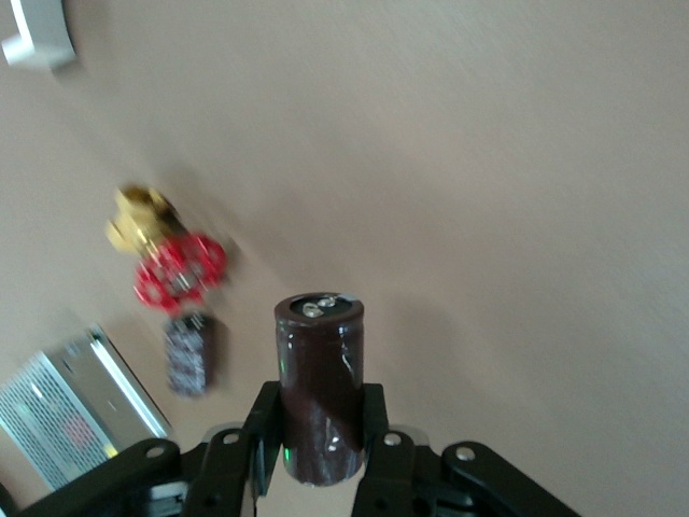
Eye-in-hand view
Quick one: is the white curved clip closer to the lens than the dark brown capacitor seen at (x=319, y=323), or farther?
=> Farther.
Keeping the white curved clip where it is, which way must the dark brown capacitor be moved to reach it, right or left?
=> Left.
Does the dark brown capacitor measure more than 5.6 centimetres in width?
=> No.
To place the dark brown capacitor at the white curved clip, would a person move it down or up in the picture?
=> Up.
